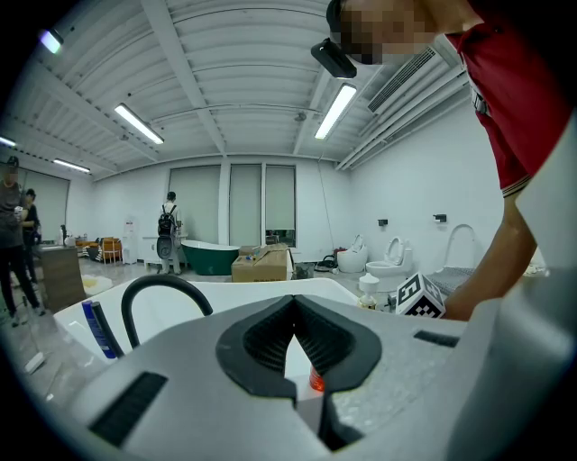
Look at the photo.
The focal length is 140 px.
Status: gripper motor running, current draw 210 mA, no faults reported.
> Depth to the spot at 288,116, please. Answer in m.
2.09 m or so.
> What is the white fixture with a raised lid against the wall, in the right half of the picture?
It is a toilet.
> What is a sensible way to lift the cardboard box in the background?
Support it from underneath with both hands so the bottom doesn't give way.
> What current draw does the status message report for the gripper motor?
The gripper motor is drawing 210 mA.
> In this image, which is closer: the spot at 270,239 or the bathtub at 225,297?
The bathtub at 225,297 is closer.
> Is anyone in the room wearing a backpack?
Yes, someone is.
